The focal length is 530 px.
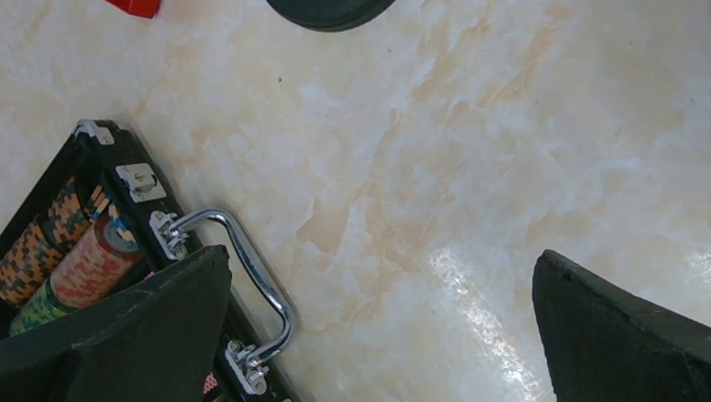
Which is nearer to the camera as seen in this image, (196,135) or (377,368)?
(377,368)

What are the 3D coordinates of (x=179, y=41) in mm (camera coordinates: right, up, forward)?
(-117, 106, 352)

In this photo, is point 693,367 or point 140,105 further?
point 140,105

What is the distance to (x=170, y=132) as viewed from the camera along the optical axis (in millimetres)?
366

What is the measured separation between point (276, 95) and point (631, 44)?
0.19m

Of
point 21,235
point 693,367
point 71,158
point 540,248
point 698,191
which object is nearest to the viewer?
point 693,367

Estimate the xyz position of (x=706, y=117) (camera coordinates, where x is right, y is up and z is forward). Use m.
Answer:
(0.147, 0.035, 0.213)

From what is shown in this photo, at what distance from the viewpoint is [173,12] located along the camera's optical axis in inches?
13.81

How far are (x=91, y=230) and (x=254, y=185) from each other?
115 millimetres

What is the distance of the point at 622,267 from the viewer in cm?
23.6

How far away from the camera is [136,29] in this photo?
370 millimetres

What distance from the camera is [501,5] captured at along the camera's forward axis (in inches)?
9.75

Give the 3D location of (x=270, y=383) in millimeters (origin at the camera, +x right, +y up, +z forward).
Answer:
(-53, -113, 329)

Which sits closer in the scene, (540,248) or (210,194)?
(540,248)

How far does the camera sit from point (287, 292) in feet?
1.09

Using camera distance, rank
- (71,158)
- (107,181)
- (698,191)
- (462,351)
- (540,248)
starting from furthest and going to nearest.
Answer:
(71,158)
(107,181)
(462,351)
(540,248)
(698,191)

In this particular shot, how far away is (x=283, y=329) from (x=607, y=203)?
0.646 ft

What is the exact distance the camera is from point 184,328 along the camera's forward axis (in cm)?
11.8

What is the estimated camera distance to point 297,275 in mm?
328

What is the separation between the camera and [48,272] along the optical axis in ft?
1.32

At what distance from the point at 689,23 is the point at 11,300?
483mm

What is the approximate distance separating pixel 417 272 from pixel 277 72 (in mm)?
144

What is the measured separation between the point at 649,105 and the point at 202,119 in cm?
26.2
